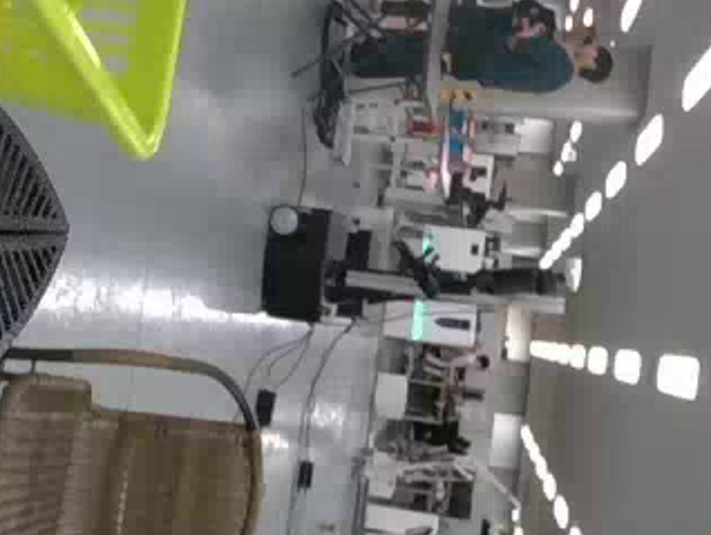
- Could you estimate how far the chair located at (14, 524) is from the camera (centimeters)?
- 151.7 cm.
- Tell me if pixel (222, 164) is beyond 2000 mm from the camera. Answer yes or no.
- Yes.
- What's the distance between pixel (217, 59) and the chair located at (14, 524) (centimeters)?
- 236.9 cm.
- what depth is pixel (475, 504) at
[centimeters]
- 879.8 cm.
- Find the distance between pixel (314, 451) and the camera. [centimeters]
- 657.4 cm.
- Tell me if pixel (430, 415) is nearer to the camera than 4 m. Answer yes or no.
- No.
